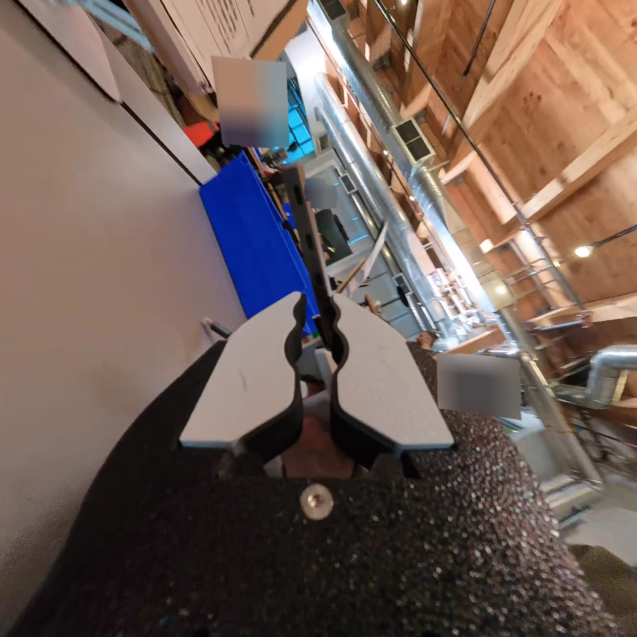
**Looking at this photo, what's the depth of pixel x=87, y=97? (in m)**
0.26 m.

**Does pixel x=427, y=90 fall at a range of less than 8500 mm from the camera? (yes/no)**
Yes.

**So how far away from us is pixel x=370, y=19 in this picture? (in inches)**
158 in.

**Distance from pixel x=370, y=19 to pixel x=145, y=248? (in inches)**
231 in.

